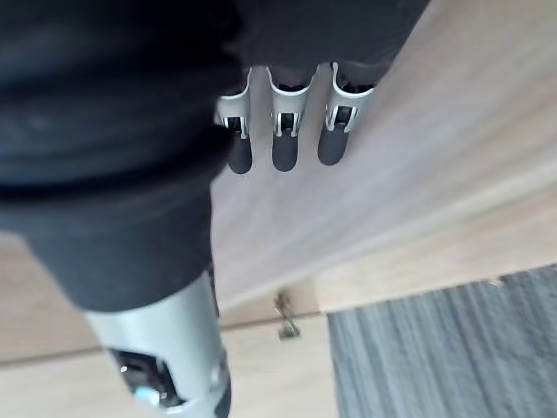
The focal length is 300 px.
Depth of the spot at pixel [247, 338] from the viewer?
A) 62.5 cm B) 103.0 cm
A
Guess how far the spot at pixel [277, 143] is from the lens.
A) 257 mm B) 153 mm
B
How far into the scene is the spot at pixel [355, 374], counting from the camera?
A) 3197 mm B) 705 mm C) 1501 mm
B
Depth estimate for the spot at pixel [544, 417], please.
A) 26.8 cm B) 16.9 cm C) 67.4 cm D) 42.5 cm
D
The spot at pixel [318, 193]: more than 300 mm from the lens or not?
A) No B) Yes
A
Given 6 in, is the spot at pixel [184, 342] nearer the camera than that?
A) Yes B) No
A
